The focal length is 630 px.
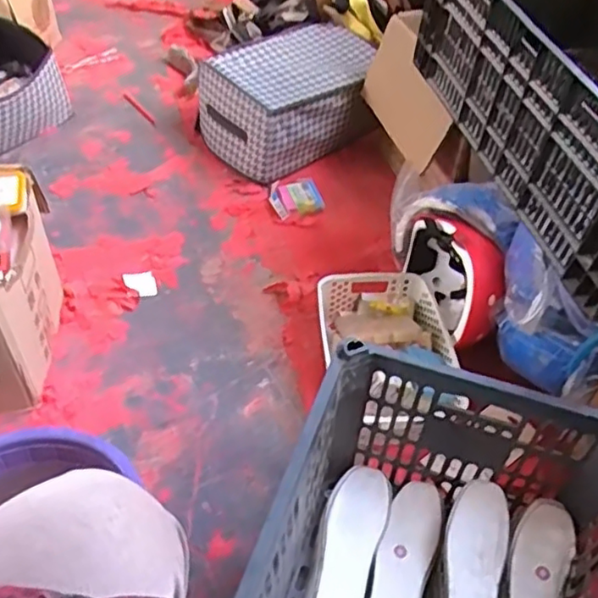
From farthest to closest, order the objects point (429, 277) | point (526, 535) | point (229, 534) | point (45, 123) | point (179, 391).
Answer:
point (45, 123) → point (429, 277) → point (179, 391) → point (229, 534) → point (526, 535)

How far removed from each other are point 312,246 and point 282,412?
0.418 m

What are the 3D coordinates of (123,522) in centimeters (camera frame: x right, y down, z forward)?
(-10.3, 13.1, 36.9)

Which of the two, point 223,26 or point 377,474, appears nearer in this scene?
point 377,474

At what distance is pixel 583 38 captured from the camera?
1.103 m

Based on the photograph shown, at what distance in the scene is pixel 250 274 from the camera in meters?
1.231

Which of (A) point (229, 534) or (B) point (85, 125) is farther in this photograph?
(B) point (85, 125)

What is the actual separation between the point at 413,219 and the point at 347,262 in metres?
0.225

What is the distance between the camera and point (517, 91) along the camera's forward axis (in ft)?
2.715

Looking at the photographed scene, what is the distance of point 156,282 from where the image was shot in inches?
46.04

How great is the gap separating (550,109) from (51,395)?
2.715ft

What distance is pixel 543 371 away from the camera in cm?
90.9

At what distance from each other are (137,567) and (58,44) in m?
1.793

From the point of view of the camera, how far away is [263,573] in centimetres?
56.9

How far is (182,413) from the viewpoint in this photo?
3.232ft

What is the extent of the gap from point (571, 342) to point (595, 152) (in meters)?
0.274

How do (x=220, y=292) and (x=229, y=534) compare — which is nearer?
(x=229, y=534)

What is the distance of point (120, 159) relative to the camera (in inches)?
56.58

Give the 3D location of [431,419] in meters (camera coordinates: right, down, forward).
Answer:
(0.159, 0.145, 0.755)

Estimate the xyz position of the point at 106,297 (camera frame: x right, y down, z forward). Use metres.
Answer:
(-0.348, -0.002, 1.138)

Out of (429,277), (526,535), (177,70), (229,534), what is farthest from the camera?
(177,70)

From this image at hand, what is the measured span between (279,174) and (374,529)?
33.80 inches

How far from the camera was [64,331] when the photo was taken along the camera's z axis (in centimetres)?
109.1
